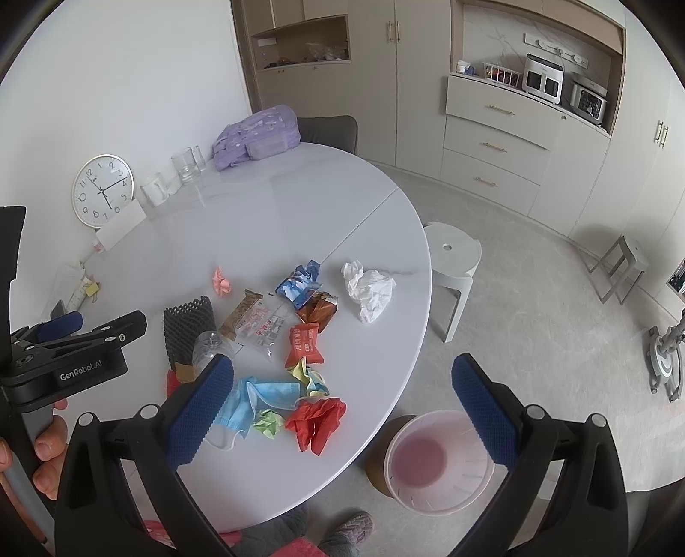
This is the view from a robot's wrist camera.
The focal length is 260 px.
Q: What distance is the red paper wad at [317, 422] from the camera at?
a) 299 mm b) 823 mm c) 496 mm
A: a)
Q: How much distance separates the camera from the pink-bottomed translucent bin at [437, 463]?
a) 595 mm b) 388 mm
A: a)
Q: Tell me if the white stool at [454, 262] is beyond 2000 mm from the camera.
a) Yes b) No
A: b)
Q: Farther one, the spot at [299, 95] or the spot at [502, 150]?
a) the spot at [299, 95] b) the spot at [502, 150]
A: a)
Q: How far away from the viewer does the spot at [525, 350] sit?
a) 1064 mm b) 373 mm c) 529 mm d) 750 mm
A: a)
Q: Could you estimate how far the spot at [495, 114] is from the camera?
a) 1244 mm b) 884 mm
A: a)
